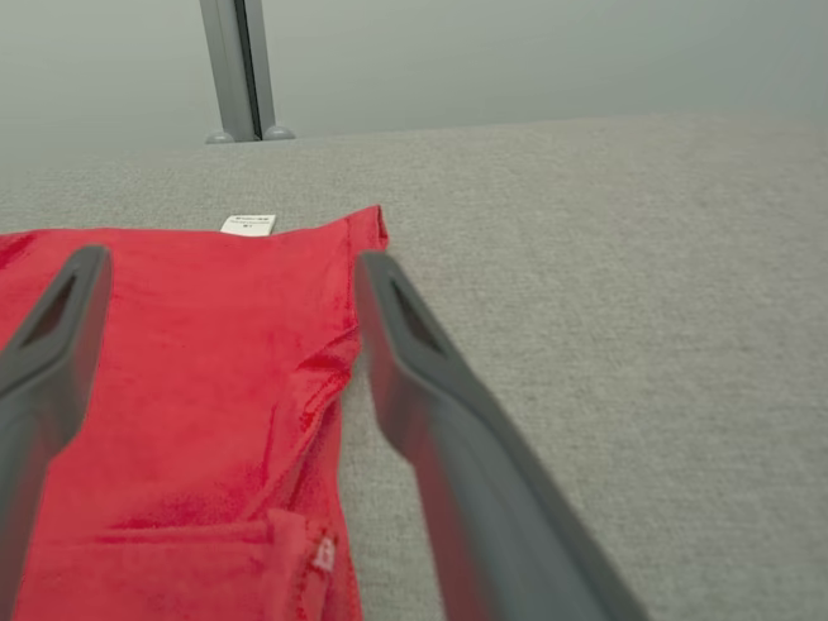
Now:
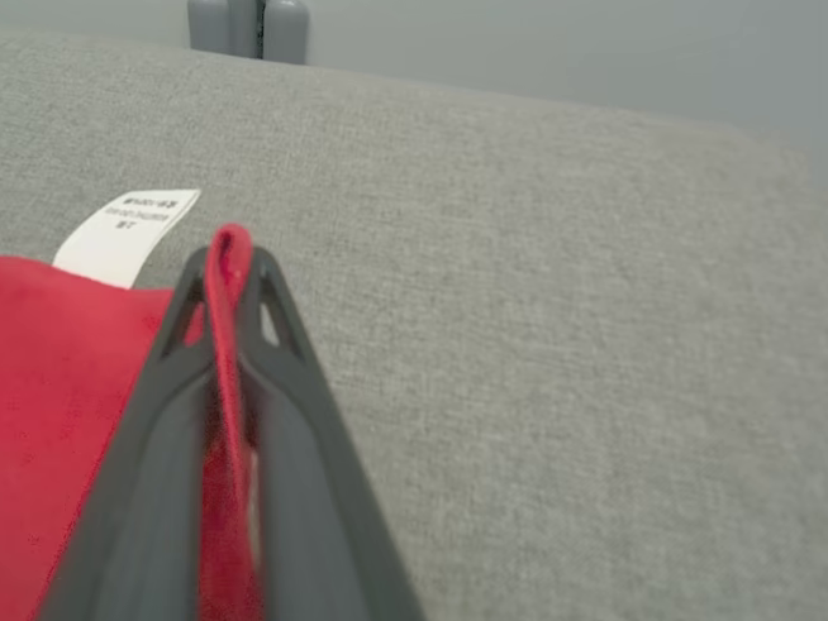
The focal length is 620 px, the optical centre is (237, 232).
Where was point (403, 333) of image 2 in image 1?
[401, 211]
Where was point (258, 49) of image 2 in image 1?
hidden
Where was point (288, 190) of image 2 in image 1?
[321, 175]
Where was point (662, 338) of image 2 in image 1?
[537, 190]
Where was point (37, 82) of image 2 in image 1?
[154, 162]
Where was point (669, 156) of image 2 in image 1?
[533, 130]
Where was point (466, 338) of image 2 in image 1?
[434, 207]
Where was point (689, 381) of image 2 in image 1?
[553, 202]
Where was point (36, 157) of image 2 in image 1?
[173, 187]
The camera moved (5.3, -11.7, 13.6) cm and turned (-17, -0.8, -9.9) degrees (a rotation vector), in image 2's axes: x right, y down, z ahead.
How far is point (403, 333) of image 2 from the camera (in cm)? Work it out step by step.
In image 1: (401, 211)
Lens distortion: small
With the camera's turn undone = (401, 211) rotated by (17, 0.8, 9.9) degrees = (436, 52)
Disparity in y = 52 - 333 = -281 px
Pixels from centre = 52 - 232 = -180 px
Depth = (focal length * move down - pixels from centre * move ahead) / disparity = (620 * (-11.7) - (-180) * 13.6) / (-281) = (-7254 - (-2448)) / (-281) = -4806 / (-281) = 17.1 cm
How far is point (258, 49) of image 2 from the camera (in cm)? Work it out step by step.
In image 1: hidden, so can't triangulate
Depth by eye ~ 58.5 cm
